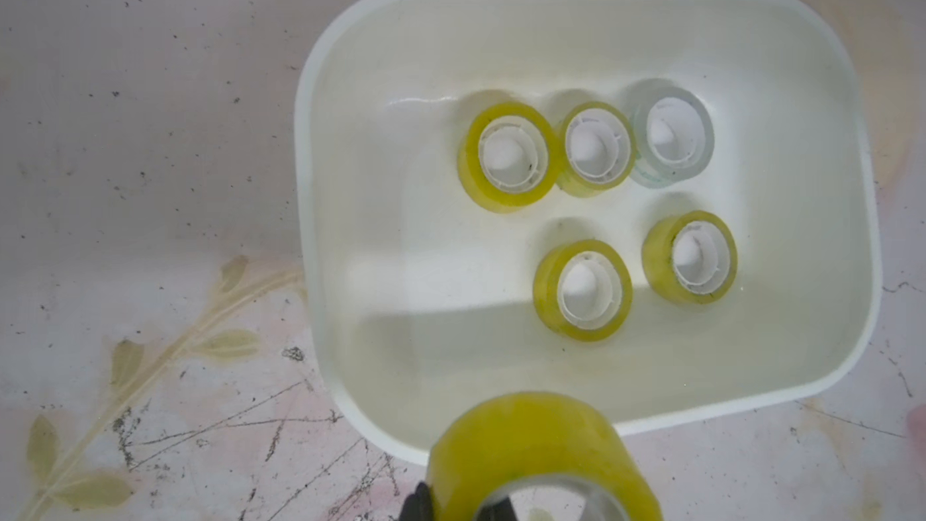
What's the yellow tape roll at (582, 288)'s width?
5.0 centimetres
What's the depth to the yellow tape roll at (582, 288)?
23.9 centimetres
